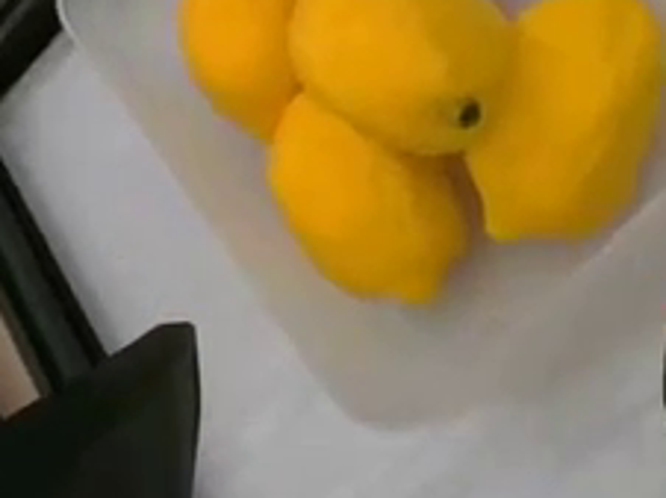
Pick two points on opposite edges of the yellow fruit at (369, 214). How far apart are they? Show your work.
Actual span ≈ 5.9 cm
Edge pixels: (270, 163), (456, 259)
Span in the image = √((456 - 270)² + (259 - 163)²) = 209 px
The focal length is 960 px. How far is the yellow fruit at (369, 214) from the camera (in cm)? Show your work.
Distance from the camera = focal length × actual span / span in the image = 960 × 5.9 / 209 = 27.1 cm
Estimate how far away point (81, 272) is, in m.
0.363
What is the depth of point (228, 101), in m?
0.297
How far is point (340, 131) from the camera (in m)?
0.257
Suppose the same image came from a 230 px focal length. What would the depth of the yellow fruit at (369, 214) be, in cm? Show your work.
Distance from the camera = focal length × actual span / span in the image = 230 × 5.9 / 209 = 6.5 cm
